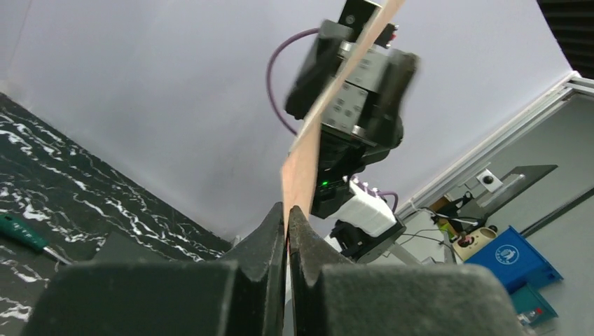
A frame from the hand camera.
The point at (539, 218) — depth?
approximately 2.607 m

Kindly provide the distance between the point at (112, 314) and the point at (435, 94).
approximately 0.817 m

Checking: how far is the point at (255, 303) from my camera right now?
approximately 0.048 m

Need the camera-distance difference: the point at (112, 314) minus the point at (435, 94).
approximately -0.702 m

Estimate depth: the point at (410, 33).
approximately 0.668 m

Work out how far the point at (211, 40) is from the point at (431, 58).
approximately 0.505 m

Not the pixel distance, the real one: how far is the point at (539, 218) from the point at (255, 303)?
approximately 3.379 m

